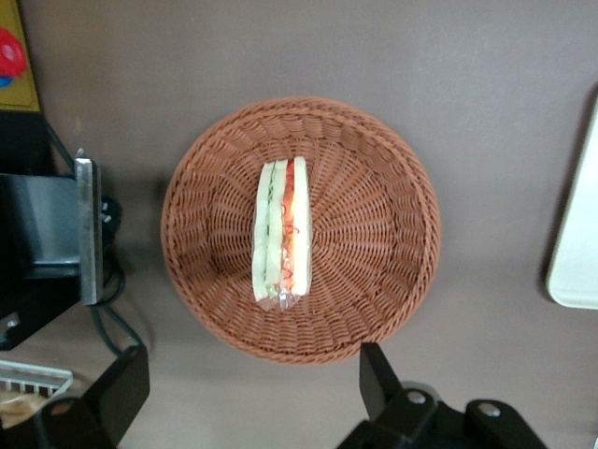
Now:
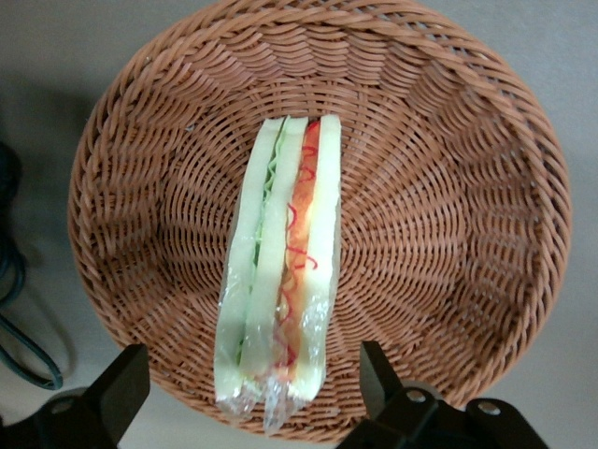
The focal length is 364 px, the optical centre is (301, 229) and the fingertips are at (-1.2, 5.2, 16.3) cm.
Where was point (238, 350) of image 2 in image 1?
[264, 275]
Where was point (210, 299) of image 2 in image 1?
[243, 279]
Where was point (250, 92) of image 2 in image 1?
[255, 150]
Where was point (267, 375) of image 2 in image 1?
[280, 283]
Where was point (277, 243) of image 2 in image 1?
[277, 224]
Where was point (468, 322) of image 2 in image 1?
[402, 268]
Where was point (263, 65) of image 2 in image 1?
[260, 135]
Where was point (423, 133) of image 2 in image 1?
[353, 159]
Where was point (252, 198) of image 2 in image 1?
[262, 205]
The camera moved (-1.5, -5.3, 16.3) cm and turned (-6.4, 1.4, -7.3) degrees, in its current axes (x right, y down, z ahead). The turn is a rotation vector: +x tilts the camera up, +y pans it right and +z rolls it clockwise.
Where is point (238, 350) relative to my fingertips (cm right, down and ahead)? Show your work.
In image 1: (264, 275)
Lens distortion: small
Corrected for the turn = (264, 275) rotated by (6.4, -1.4, 7.3) degrees = (252, 229)
Disparity in y = 229 − 350 = -121 px
Pixels from centre = 229 − 229 = 0 px
Depth = (focal length × move down − pixels from centre × move ahead) ÷ disparity = (364 × (-5.3) − 0 × 16.3) ÷ (-121) = (-1929.2 − 0) ÷ (-121) = -1929.2 ÷ (-121) = 15.9 cm
Right of the camera = (x − centre x) × depth ÷ focal length = (238 − 301) × 15.9 ÷ 364 = -2.8 cm
Down from the camera = (y − centre y) × depth ÷ focal length = (350 − 229) × 15.9 ÷ 364 = 5.3 cm
From the fingertips = (right, down, depth) − fingertips = (-2.8, 5.3, 15.9) − (-1.2, 5.2, 16.3) = (-1.6, 0.1, -0.4) cm
Would the fingertips close on that exact spot? yes
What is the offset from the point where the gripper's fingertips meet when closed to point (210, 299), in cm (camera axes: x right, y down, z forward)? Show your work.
In image 1: (243, 279)
Lens distortion: small
Corrected for the turn = (243, 279) rotated by (6.4, -1.4, 7.3) degrees = (231, 230)
Disparity in y = 230 − 299 = -69 px
Pixels from centre = 230 − 229 = 1 px
Depth = (focal length × move down − pixels from centre × move ahead) ÷ disparity = (364 × (-5.3) − 1 × 16.3) ÷ (-69) = (-1929.2 − 16.3) ÷ (-69) = -1945.5 ÷ (-69) = 28.2 cm
Right of the camera = (x − centre x) × depth ÷ focal length = (210 − 301) × 28.2 ÷ 364 = -7.0 cm
Down from the camera = (y − centre y) × depth ÷ focal length = (299 − 229) × 28.2 ÷ 364 = 5.4 cm
From the fingertips = (right, down, depth) − fingertips = (-7.0, 5.4, 28.2) − (-1.2, 5.2, 16.3) = (-5.8, 0.2, 11.9) cm
Would the fingertips close on that exact spot? no
